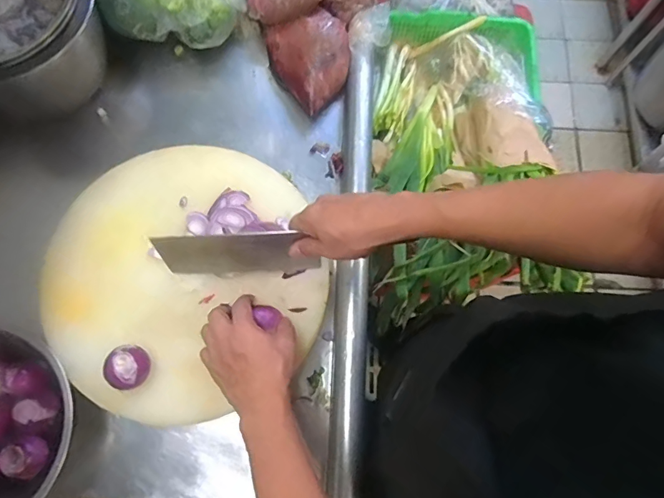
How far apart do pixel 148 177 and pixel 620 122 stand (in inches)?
64.66

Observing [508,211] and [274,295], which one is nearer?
[508,211]

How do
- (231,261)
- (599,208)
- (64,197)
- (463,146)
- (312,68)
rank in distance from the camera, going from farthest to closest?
1. (463,146)
2. (64,197)
3. (312,68)
4. (231,261)
5. (599,208)

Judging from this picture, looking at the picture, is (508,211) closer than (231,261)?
Yes

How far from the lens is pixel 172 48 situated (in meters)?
0.74

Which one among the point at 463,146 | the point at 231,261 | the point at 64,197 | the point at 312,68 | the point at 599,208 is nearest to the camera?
the point at 599,208

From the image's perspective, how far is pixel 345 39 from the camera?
0.70m

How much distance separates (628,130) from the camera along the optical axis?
5.109 ft

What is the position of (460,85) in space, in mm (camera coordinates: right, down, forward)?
(275, -349, 950)

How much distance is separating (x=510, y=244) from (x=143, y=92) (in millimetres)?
651

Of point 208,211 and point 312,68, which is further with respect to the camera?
point 312,68

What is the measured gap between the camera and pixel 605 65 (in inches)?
64.34

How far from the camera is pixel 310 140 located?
0.72m

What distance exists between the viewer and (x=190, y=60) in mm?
753

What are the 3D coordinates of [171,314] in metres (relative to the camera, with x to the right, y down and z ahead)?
(-0.207, 0.085, 0.568)

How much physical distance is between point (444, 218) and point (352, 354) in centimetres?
25.6

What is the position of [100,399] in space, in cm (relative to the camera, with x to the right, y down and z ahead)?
(-27.2, 17.7, 51.7)

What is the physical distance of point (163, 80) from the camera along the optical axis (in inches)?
29.68

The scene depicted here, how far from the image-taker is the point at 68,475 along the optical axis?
21.89 inches

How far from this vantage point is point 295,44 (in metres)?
0.71

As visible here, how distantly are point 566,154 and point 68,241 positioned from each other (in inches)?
62.30

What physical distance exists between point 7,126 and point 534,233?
0.80m

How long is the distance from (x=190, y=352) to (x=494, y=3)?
985 mm
